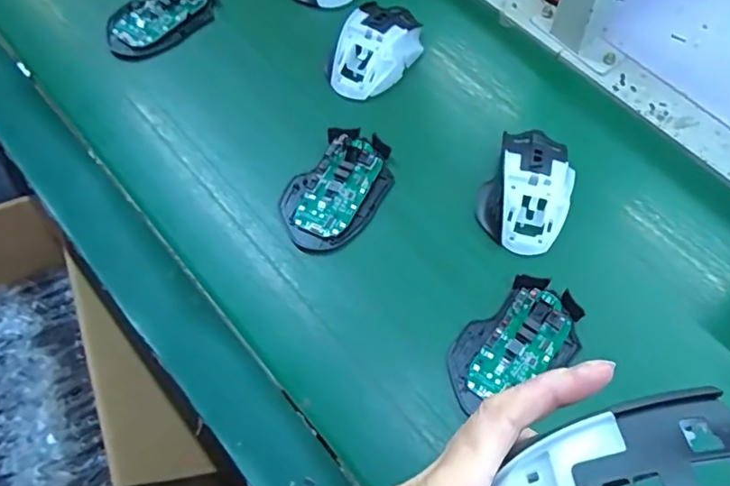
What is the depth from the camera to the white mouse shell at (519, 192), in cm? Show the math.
Opposite edges: (550, 138), (505, 249)
Physical span across the line of sight ≈ 9.9 cm
Apparent span = √((550 − 505)² + (249 − 138)²) = 120 px
Focal length ≈ 540 px
Distance = focal length × physical span / apparent span = 540 × 9.9 / 120 = 44.5 cm
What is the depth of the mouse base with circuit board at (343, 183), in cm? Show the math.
Opposite edges: (378, 137), (295, 246)
Physical span across the line of sight ≈ 11.4 cm
Apparent span = √((378 − 295)² + (246 − 137)²) = 137 px
Distance = focal length × physical span / apparent span = 540 × 11.4 / 137 = 44.9 cm
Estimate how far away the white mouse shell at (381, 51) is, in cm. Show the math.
Opposite edges: (372, 2), (372, 98)
Physical span across the line of sight ≈ 9.0 cm
Apparent span = 98 − 2 = 96 px
Distance = focal length × physical span / apparent span = 540 × 9.0 / 96 = 50.6 cm
